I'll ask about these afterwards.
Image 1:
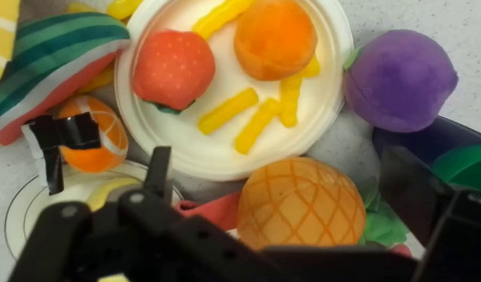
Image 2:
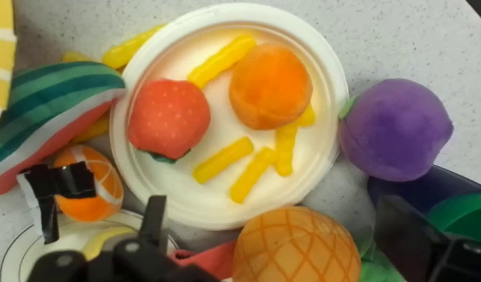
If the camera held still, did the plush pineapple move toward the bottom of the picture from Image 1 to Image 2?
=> yes
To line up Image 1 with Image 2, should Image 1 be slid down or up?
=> down
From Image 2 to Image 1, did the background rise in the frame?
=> yes
